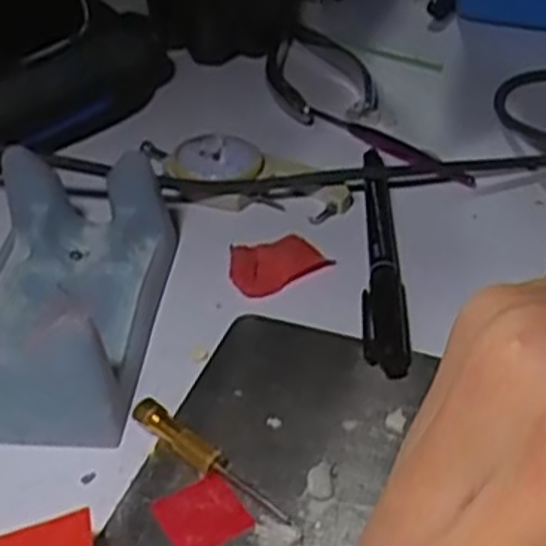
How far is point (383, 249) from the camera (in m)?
0.322
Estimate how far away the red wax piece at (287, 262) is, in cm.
31.7
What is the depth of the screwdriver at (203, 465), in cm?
24.6
